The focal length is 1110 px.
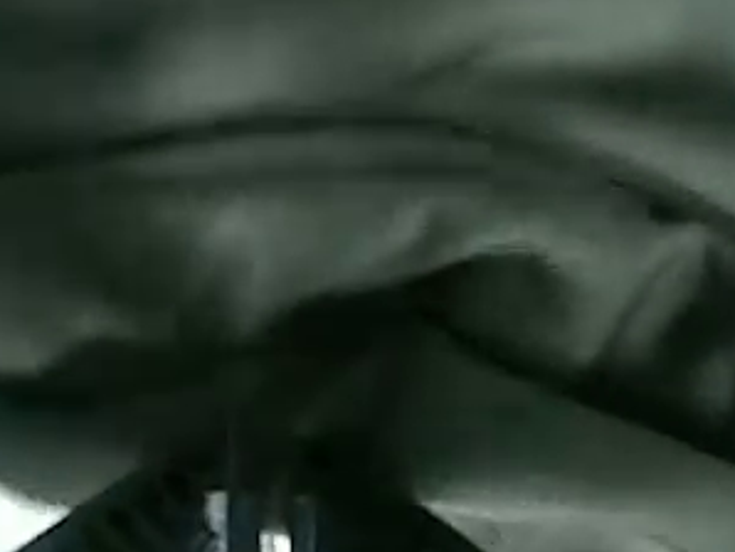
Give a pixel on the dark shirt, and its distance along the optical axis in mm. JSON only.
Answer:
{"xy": [319, 114], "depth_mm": 127}

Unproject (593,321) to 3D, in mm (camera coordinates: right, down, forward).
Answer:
(28, 6, 137)

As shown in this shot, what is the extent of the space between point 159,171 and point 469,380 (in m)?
0.045

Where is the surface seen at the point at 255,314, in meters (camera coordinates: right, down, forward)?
(-0.014, 0.005, 0.136)

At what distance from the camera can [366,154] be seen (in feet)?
0.419

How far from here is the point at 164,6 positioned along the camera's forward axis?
4.76 inches

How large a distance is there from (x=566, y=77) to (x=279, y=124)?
0.032 meters

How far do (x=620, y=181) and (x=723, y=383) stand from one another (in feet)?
0.101

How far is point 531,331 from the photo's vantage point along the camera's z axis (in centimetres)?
13.7

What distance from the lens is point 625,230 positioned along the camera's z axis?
13.2 centimetres

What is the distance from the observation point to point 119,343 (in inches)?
5.40

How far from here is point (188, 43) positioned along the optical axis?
123 millimetres

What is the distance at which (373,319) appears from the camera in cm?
13.9

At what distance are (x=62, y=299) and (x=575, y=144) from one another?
0.064 metres

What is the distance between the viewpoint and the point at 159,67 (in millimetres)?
124

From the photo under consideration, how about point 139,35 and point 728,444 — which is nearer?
point 139,35
